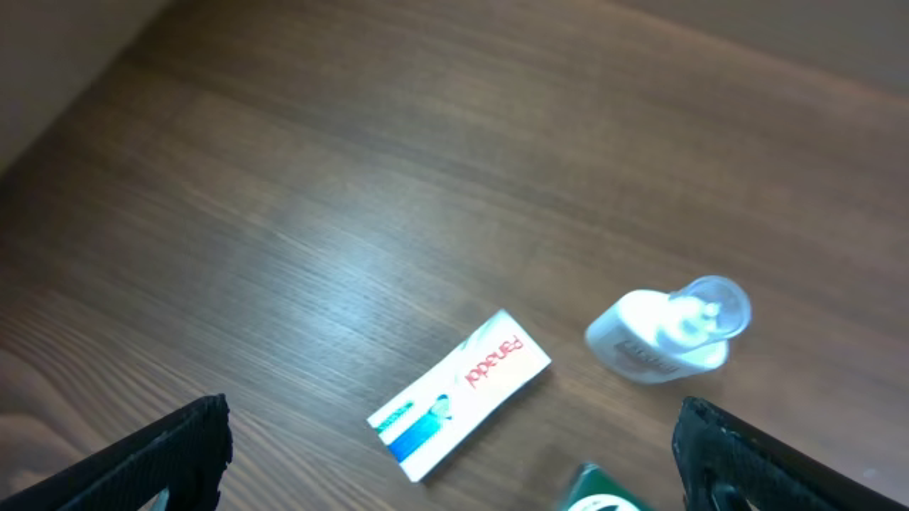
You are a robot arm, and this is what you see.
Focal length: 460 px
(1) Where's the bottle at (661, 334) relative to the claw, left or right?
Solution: Right, I think.
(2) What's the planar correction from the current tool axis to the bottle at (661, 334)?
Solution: Move the gripper 109 millimetres right and 71 millimetres down.
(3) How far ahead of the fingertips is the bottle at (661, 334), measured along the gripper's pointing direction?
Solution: Around 129 millimetres to go.
